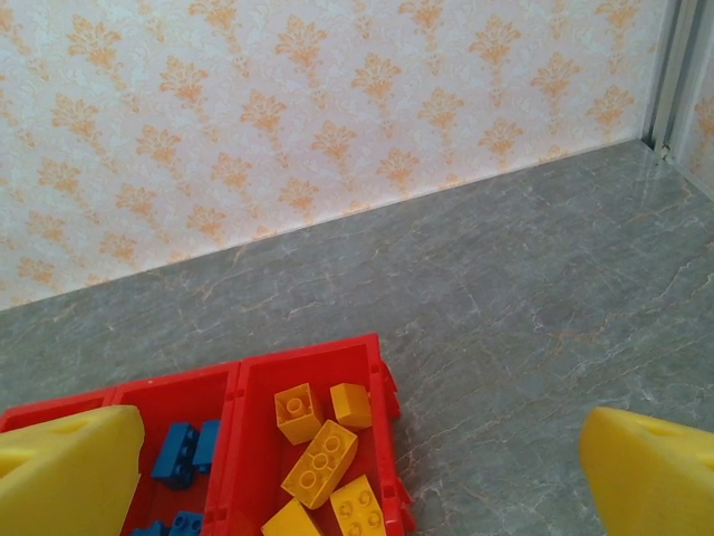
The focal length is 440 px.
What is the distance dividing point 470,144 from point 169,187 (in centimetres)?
41.0

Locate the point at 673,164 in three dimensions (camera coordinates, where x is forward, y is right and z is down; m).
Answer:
(0.513, 0.370, -0.118)

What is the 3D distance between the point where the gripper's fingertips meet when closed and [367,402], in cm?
29.8

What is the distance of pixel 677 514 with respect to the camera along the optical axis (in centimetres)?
6.7

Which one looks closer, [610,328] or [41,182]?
[610,328]

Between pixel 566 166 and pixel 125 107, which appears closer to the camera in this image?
pixel 125 107

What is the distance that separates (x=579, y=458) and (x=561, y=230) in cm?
25.2

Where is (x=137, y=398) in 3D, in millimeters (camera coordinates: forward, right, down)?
(381, -197, 118)

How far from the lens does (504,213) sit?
0.528m

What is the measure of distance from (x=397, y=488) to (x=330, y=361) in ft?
0.397

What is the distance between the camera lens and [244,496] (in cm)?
31.2

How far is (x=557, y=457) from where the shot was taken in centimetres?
32.8

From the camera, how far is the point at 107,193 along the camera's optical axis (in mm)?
587

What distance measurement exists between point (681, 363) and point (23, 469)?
427 millimetres

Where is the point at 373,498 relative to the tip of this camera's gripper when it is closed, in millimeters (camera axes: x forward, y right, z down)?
(229, 8, 139)

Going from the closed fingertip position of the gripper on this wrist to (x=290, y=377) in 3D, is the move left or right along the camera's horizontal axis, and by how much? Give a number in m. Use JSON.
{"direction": "left", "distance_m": 0.062}

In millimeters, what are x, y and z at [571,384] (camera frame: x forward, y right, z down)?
(364, 177, 101)

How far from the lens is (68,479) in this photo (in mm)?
71

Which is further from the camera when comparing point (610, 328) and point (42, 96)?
point (42, 96)

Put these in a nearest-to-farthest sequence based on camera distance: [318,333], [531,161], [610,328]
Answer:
[610,328] < [318,333] < [531,161]

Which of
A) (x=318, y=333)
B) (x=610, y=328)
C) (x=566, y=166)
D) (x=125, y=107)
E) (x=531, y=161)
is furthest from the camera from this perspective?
(x=531, y=161)

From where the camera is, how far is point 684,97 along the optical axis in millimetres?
525

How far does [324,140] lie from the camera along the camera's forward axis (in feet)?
1.845

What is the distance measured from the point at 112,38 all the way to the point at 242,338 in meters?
0.355

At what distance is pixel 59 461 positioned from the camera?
69 mm

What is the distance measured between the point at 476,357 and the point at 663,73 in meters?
0.421

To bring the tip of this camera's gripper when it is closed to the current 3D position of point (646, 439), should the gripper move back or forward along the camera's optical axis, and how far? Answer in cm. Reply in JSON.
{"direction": "back", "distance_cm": 1.9}
